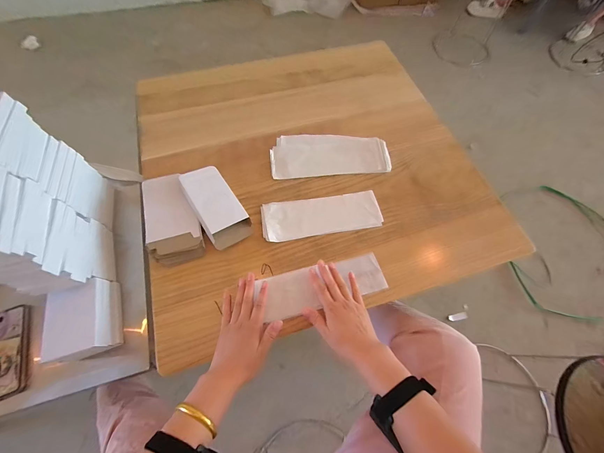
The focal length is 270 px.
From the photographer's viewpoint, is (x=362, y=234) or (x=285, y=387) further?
(x=285, y=387)

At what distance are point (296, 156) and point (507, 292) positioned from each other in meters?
0.970

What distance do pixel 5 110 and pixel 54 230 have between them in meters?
0.192

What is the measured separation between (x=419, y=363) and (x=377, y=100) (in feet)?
2.081

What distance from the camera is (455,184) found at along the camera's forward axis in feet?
2.084

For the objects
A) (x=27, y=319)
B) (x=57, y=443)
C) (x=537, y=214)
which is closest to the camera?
(x=27, y=319)

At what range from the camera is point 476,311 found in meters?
1.015

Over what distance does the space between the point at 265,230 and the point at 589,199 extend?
170.6 cm

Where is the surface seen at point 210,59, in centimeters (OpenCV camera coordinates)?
(-54.5, -98.9, 158.9)

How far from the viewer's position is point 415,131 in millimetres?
687

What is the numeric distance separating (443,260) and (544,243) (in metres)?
0.903

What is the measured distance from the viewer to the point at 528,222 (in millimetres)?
1144

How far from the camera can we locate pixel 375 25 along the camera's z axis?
1.892 m

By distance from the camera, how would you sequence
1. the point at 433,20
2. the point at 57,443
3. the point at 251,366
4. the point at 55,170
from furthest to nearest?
the point at 433,20 > the point at 57,443 > the point at 55,170 > the point at 251,366

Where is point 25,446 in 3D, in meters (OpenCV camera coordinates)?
(-0.887, 0.707, 0.861)

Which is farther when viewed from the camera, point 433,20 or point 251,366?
point 433,20

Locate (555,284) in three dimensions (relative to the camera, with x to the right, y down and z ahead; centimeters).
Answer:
(100.2, 22.9, 106.1)

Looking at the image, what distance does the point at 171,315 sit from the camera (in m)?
0.495

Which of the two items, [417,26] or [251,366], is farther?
[417,26]

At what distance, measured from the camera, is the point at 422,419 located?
332 millimetres

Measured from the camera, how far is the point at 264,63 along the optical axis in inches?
32.85

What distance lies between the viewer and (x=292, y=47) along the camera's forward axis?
162.3 centimetres

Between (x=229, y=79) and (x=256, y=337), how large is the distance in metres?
0.745
